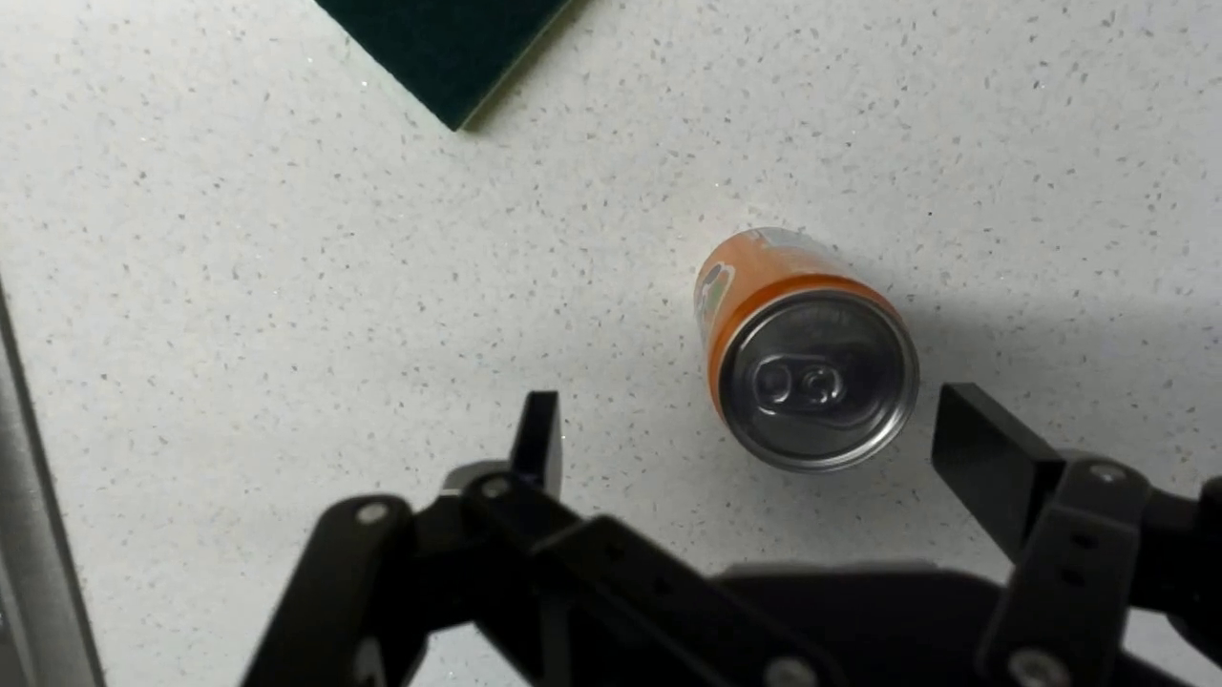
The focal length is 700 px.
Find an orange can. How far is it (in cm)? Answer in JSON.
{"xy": [804, 335], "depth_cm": 18.6}
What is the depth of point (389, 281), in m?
0.296
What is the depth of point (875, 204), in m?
0.277
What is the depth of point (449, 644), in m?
0.349
